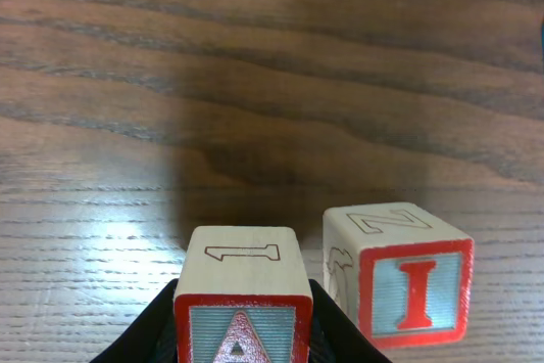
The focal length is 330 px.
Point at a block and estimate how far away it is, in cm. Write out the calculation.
Location: (243, 296)
Edges: (175, 294), (311, 294)
Apparent size = 311 - 175 = 136 px
Physical size ≈ 3.0 cm
Distance from the camera = focal length × physical size / apparent size = 330 × 3.0 / 136 = 7.3 cm
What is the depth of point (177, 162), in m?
0.103
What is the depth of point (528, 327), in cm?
12.4
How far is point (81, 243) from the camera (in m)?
0.108
